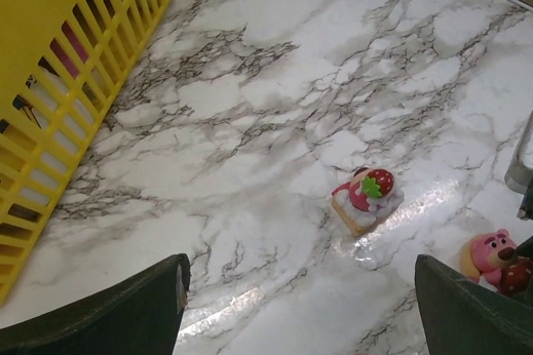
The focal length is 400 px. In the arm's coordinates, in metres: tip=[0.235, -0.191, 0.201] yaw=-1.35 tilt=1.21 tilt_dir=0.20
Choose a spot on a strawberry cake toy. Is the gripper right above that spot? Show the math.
Strawberry cake toy: pixel (367, 199)
Going straight down, the gripper lands at: (296, 312)
Gap right in the picture ≈ 0.051 m
Gap up in the picture ≈ 0.079 m
Picture right, in the arm's axes = (cos(yaw), sin(yaw)) = (cos(-1.35), sin(-1.35)) = (0.219, -0.976)
Picture up, in the arm's axes = (-sin(yaw), cos(yaw)) = (0.976, 0.219)
Move = gap right * picture right + gap up * picture up = 0.051 * (0.219, -0.976) + 0.079 * (0.976, 0.219) = (0.088, -0.032) m
Goal = tip + move = (0.235, -0.191) + (0.088, -0.032) = (0.323, -0.223) m
Length of the move = sqrt(0.088^2 + (-0.032)^2) = 0.094 m
Lined up (within 0.02 m)? 0.094 >= 0.02, so no
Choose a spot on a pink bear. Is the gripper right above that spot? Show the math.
Pink bear: pixel (490, 252)
Going straight down, the gripper lands at: (296, 312)
Gap right in the picture ≈ 0.157 m
Gap up in the picture ≈ 0.046 m
Picture right, in the arm's axes = (cos(yaw), sin(yaw)) = (cos(-1.35), sin(-1.35)) = (0.219, -0.976)
Picture up, in the arm's axes = (-sin(yaw), cos(yaw)) = (0.976, 0.219)
Move = gap right * picture right + gap up * picture up = 0.157 * (0.219, -0.976) + 0.046 * (0.976, 0.219) = (0.079, -0.143) m
Goal = tip + move = (0.235, -0.191) + (0.079, -0.143) = (0.314, -0.334) m
Length of the move = sqrt(0.079^2 + (-0.143)^2) = 0.163 m
Lined up (within 0.02 m)? 0.163 >= 0.02, so no
